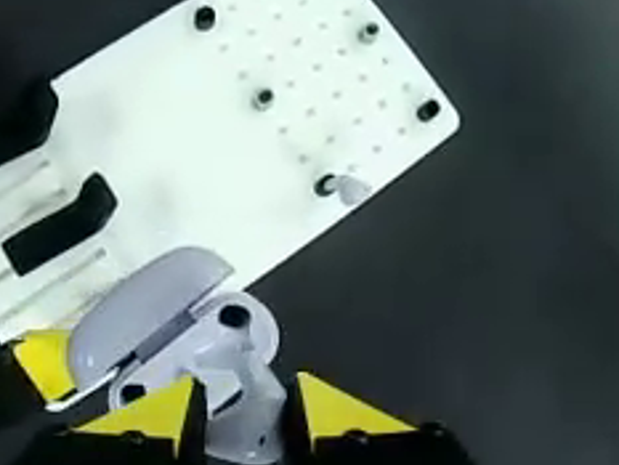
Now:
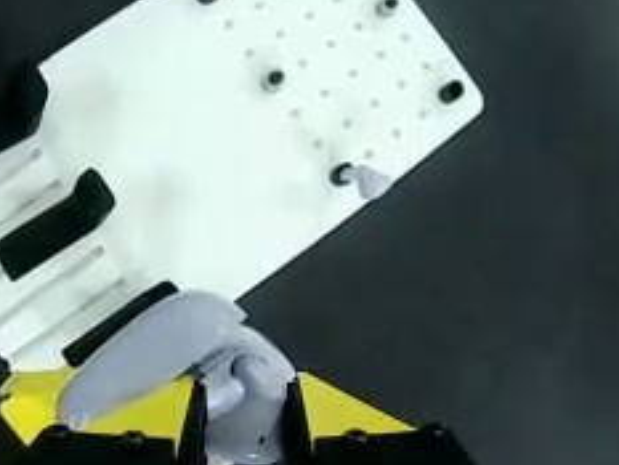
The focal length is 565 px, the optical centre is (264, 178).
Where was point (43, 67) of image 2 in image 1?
[55, 83]
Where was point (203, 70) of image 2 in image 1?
[199, 90]
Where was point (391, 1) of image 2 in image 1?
[373, 28]
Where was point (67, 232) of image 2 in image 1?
[73, 233]
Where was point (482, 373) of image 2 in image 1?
[463, 377]
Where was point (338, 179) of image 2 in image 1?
[322, 189]
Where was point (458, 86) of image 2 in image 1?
[435, 106]
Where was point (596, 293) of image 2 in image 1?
[575, 302]
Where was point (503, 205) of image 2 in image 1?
[481, 217]
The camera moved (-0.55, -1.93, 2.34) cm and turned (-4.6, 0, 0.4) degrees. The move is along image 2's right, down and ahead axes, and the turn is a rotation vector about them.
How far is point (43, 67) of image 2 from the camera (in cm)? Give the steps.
Match in image 1: (55, 83)
Lens distortion: too large to triangulate
Depth by eye: about 27.7 cm
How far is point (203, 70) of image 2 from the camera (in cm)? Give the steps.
Match in image 1: (199, 90)
Lens distortion: small
Corrected for the turn = (199, 90) rotated by (4.6, 0, -0.4) degrees = (197, 43)
Disparity in y = 43 - 70 = -27 px
Pixels from centre = 43 - 178 = -135 px
Depth = (focal length * move down - pixels from centre * move ahead) / disparity = (565 * (-1.93) - (-135) * 2.34) / (-27) = (-1090.45 - (-315.9)) / (-27) = -774.55 / (-27) = 28.7 cm
